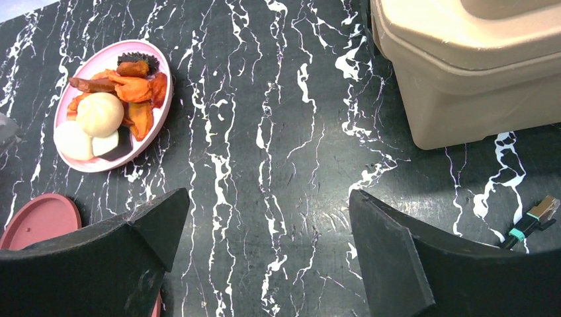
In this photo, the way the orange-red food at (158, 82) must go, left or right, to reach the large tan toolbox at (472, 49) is right.
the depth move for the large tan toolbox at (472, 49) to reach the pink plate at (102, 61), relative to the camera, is farther
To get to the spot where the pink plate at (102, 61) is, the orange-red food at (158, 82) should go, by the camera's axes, 10.8 centimeters left, 4.7 centimeters up and 5.0 centimeters forward.
